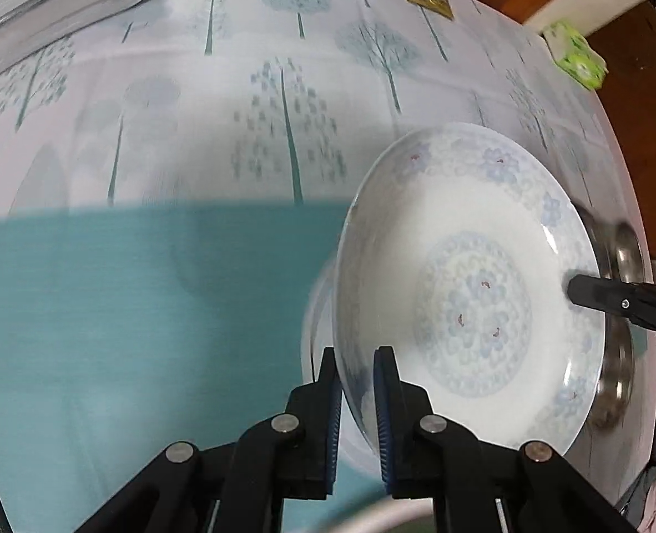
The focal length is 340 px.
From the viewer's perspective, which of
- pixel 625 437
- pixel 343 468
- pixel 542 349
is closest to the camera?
pixel 542 349

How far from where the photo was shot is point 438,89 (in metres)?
0.300

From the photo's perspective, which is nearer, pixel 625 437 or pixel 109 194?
pixel 109 194

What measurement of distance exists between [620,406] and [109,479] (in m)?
0.501

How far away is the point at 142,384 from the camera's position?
17.4cm

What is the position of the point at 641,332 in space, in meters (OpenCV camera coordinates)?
(0.530, 0.111, 0.390)

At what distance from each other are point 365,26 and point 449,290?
0.291 m

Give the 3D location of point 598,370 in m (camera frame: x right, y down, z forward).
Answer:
(0.157, 0.061, 0.146)

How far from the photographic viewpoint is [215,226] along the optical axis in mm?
207

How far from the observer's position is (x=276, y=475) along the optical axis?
0.207 feet

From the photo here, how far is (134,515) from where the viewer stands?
47 mm

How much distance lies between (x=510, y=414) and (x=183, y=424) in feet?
0.617

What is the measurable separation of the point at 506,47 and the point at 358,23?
26.4 centimetres

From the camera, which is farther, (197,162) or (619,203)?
(619,203)

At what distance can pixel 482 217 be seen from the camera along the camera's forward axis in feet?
0.548

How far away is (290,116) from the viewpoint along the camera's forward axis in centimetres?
23.9

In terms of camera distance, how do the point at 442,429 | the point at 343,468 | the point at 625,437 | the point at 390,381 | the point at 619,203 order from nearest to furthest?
1. the point at 442,429
2. the point at 390,381
3. the point at 343,468
4. the point at 625,437
5. the point at 619,203

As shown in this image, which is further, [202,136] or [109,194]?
[202,136]

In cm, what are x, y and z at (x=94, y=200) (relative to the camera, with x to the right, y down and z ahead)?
(-15.3, -4.3, 18.1)

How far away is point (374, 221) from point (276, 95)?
16.1 centimetres

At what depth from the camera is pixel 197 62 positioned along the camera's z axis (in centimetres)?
22.1

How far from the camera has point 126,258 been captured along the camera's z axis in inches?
7.26

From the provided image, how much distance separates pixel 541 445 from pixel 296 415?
0.063 metres
